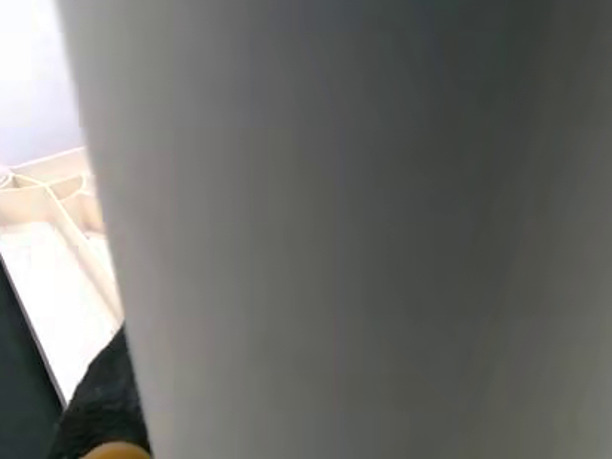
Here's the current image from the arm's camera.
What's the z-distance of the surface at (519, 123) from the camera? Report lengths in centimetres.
4.4 centimetres
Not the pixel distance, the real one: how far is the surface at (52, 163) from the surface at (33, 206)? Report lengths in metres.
0.050 metres
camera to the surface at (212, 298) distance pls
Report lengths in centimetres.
5.3 centimetres
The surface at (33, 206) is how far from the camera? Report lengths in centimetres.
46.0 centimetres
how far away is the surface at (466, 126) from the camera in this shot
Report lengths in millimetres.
44 millimetres
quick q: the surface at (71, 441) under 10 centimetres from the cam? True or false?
true
